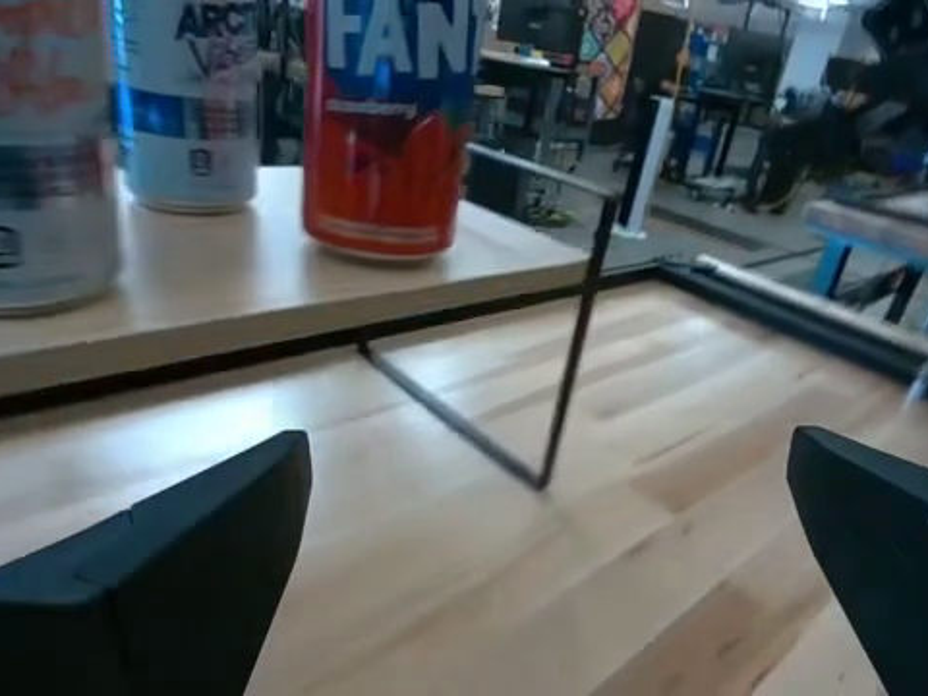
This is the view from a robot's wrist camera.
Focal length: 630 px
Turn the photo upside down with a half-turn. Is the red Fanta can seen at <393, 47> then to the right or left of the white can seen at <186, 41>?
Left

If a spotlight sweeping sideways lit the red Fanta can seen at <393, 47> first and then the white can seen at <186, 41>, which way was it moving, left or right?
Left

